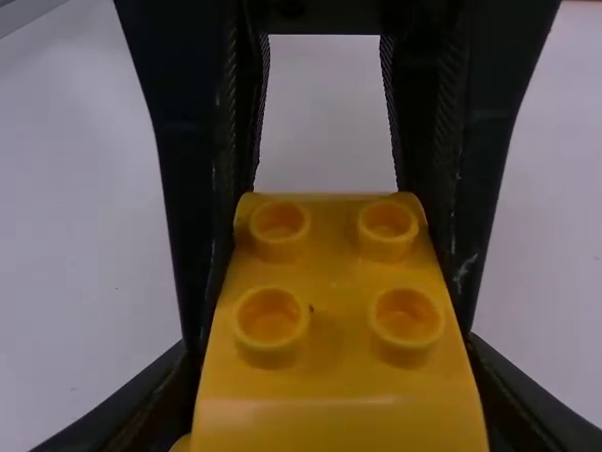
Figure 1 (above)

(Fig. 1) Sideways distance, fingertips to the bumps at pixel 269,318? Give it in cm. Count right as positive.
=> -0.9
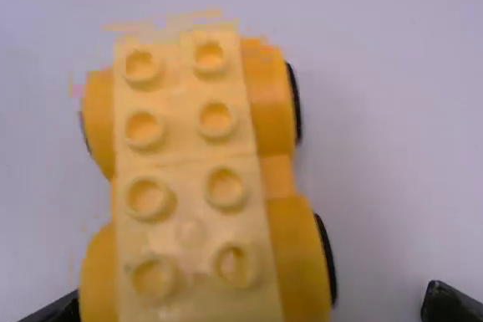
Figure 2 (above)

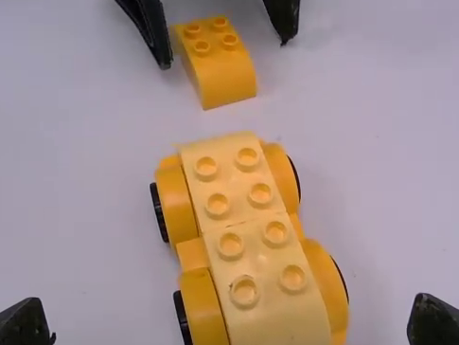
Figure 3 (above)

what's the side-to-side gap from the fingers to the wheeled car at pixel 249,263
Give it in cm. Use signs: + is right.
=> 0.7
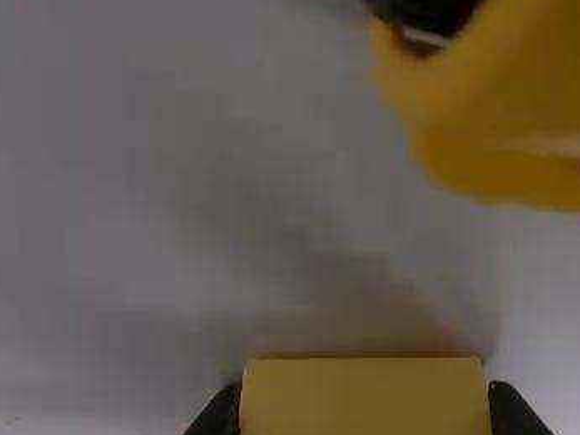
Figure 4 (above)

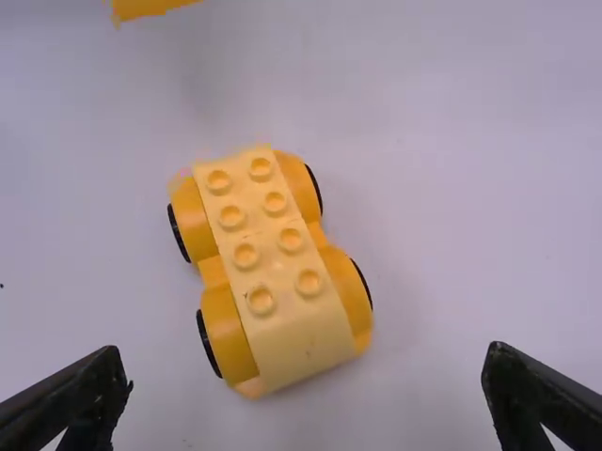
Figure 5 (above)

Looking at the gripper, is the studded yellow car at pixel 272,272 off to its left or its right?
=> left
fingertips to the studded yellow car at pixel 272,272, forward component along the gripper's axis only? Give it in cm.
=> 3.3
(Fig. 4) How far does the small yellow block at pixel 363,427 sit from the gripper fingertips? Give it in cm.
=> 1.5
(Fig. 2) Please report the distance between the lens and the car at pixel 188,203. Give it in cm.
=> 6.6
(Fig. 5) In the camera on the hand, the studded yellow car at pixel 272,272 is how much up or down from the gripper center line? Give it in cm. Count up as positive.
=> 0.7
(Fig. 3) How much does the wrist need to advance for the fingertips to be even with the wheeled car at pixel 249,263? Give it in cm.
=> 2.9
